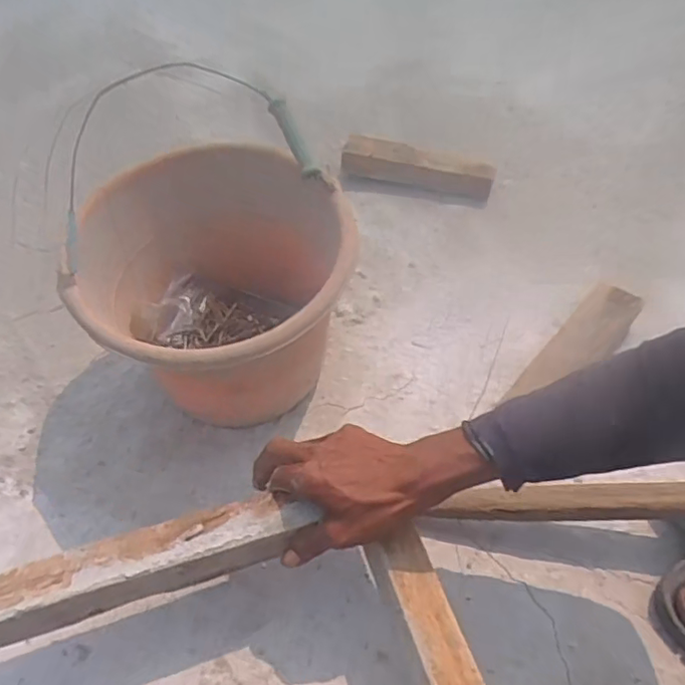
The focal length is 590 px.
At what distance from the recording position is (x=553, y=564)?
536 millimetres

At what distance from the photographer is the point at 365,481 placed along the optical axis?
0.424 metres

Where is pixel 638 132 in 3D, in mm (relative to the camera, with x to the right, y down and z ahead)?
(495, -352, 985)

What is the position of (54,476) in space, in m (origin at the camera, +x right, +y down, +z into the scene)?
(-0.292, 0.136, 0.598)

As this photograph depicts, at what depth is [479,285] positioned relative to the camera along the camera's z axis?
2.493 ft

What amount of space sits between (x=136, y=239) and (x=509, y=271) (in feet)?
1.524

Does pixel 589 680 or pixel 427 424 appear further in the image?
pixel 427 424

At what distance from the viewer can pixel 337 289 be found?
0.491 meters

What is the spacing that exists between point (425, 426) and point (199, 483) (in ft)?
0.789

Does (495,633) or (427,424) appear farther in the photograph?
(427,424)

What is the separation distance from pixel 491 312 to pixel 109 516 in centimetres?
48.7

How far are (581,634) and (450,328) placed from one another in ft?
1.143

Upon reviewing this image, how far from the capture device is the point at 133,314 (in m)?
0.603

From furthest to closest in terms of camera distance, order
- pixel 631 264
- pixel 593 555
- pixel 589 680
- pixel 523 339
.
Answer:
pixel 631 264 > pixel 523 339 > pixel 593 555 > pixel 589 680

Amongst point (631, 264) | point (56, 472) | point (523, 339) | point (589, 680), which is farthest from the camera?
point (631, 264)

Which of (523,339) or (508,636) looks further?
(523,339)

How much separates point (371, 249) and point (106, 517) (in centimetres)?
45.3

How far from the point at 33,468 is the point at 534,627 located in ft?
1.651

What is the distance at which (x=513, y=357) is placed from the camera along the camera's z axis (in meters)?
0.683

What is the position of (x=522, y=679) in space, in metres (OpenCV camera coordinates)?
(0.146, 0.273, 0.477)

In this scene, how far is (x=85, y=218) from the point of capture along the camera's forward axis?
0.551 meters

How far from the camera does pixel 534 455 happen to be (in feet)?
1.307

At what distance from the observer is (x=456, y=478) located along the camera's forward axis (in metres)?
0.405
